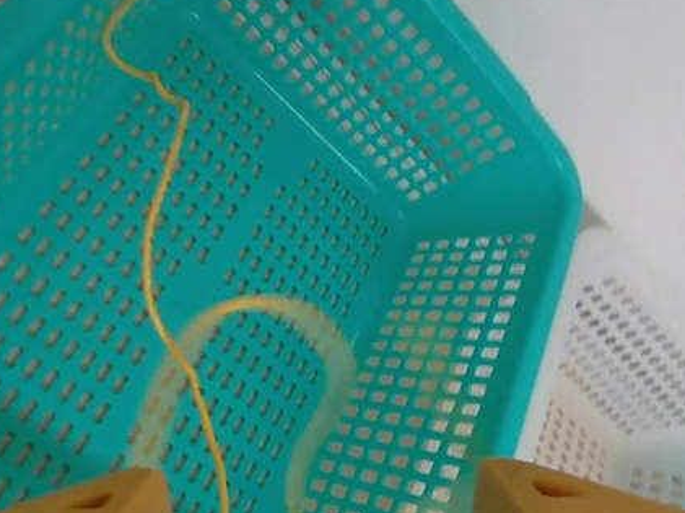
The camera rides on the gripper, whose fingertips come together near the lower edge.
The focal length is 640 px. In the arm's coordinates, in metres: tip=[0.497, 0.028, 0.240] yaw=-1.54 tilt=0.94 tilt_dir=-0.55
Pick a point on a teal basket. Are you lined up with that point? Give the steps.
Teal basket: pixel (373, 173)
Going straight down, the gripper lands at: (1, 457)
Offset right in the image ≈ 0.187 m
Offset up in the image ≈ 0.168 m
Image right, in the arm's axes = (cos(yaw), sin(yaw)) = (cos(-1.54), sin(-1.54)) = (0.031, -1.000)
Image up, in the arm's axes = (-sin(yaw), cos(yaw)) = (1.000, 0.031)
Move = offset right × image right + offset up × image up = 0.187 × (0.031, -1.000) + 0.168 × (1.000, 0.031) = (0.174, -0.182) m
Target = tip + move = (0.497, 0.028) + (0.174, -0.182) = (0.671, -0.154) m
Length of the move = √(0.174² + (-0.182)²) = 0.252 m
Lined up (within 0.02 m)? 0.252 ≥ 0.02, so no
